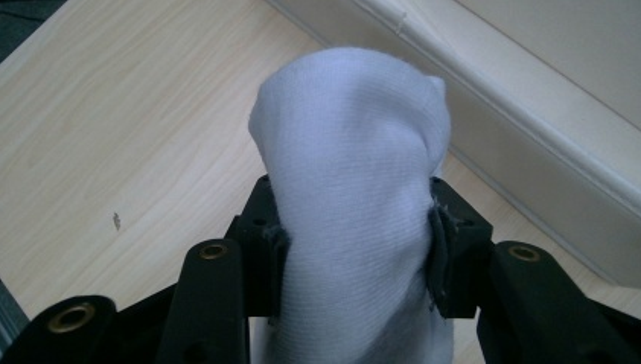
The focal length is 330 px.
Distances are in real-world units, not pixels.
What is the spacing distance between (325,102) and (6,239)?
0.36 meters

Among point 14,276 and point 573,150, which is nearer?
point 573,150

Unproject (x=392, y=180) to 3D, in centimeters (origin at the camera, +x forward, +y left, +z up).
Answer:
(8.4, -1.8, 0.0)

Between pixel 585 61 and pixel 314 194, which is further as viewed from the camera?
pixel 585 61

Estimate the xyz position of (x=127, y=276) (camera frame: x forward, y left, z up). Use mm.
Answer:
(280, 165, -81)

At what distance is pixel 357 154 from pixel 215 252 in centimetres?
4.0

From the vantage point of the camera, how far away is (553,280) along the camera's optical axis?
0.06 m

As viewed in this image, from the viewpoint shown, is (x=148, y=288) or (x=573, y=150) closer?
(x=573, y=150)

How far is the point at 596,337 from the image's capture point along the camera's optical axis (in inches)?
1.92

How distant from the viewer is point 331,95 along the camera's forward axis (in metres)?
0.08

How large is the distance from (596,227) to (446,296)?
17.9 cm

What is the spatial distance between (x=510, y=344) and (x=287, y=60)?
285 millimetres

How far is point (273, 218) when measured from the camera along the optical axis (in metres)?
0.08

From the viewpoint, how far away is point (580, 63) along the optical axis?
0.25 m

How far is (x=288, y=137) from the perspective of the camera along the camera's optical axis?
8.3 cm

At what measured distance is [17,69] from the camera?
328 mm

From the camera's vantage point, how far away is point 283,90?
8.6 centimetres

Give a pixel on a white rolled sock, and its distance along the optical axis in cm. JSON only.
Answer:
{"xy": [355, 172], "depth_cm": 8.1}
